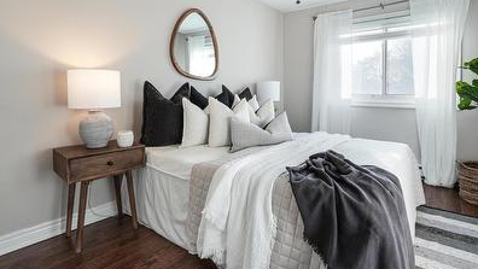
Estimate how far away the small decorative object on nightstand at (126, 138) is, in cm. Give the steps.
Edge pixels: (116, 138), (134, 138)
Actual size ≈ 14.6 cm
Size in the image = 134 - 116 = 18 px
Focal length ≈ 260 px
Distance from the camera = focal length · actual size / size in the image = 260 · 14.6 / 18 = 210.9 cm
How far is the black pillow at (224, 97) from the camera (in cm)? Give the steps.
Edge pixels: (215, 96), (232, 107)
Actual size ≈ 23.1 cm
Size in the image = √((232 - 215)² + (107 - 96)²) = 20 px
Distance from the camera = focal length · actual size / size in the image = 260 · 23.1 / 20 = 300.3 cm
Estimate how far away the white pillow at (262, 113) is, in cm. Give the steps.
Edge pixels: (274, 103), (254, 123)
Actual size ≈ 32.6 cm
Size in the image = √((274 - 254)² + (123 - 103)²) = 28 px
Distance from the camera = focal length · actual size / size in the image = 260 · 32.6 / 28 = 302.7 cm
